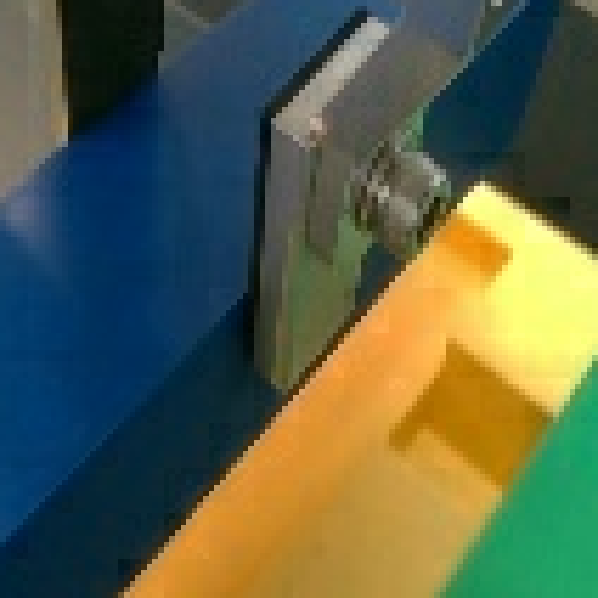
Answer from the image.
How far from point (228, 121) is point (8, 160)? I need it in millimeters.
Around 203 mm, point to point.
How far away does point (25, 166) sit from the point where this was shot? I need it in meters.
I'd estimate 0.328 m.
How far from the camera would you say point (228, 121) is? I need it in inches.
It's about 5.9 in away.
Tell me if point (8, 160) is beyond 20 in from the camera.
no
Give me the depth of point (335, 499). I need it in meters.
It's 0.192 m away.
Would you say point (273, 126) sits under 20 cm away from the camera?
yes
